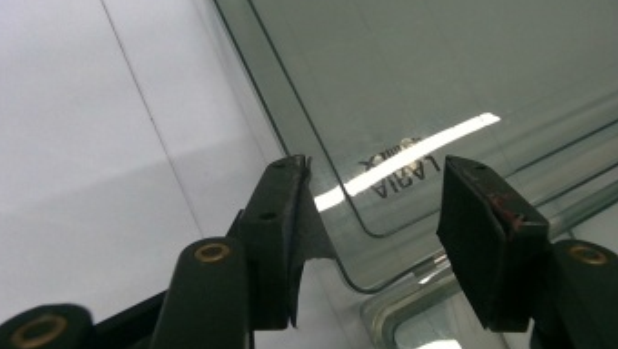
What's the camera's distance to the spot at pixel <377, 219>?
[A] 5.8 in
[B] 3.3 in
A
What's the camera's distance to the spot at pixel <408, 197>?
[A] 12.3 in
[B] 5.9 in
B
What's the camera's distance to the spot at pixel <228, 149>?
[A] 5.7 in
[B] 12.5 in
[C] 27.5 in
A
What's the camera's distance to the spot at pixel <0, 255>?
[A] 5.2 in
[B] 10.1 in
A
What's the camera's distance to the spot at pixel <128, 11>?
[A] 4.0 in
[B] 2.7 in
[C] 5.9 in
C
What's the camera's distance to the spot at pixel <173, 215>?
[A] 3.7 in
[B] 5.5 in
B
